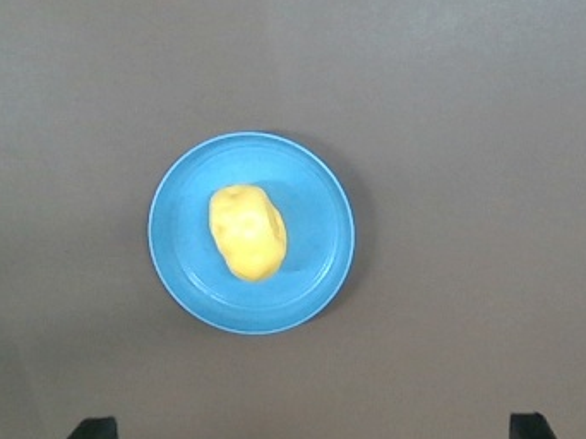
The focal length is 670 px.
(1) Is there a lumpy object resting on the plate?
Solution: Yes, a lumpy object is resting on the plate.
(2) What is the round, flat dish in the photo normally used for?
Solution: It is normally used for holding and serving food.
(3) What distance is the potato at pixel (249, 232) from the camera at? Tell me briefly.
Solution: Approximately 23.5 inches.
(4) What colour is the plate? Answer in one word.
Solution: Blue
